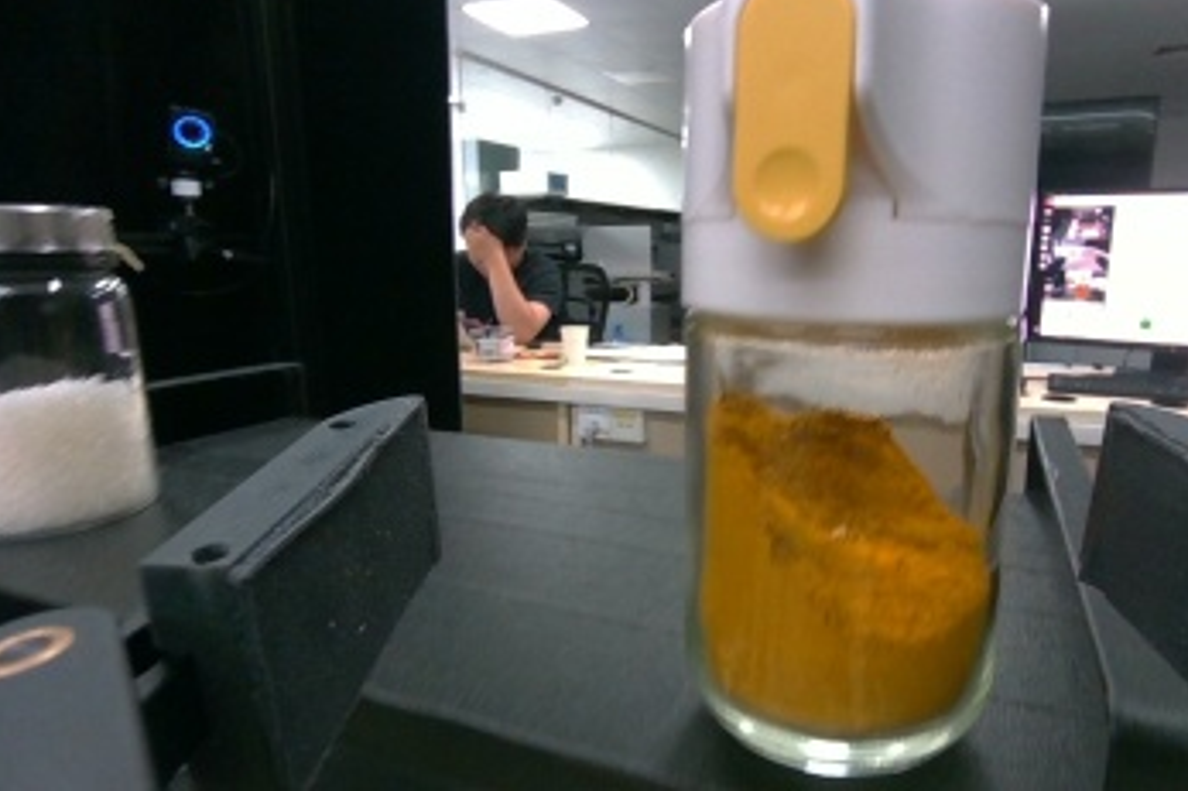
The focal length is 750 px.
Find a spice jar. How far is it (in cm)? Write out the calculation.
Position in the image: (59, 474)
Opposite edges: (59, 207), (59, 529)
Span in the image = 529 - 207 = 322 px
Physical span ~ 10.7 cm
Distance from the camera = focal length * physical span / span in the image = 750 * 10.7 / 322 = 24.9 cm
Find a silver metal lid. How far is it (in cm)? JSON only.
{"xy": [5, 227], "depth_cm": 23.5}
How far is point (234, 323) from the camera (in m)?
1.344
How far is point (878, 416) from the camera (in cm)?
12.0
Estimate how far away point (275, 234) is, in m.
1.324
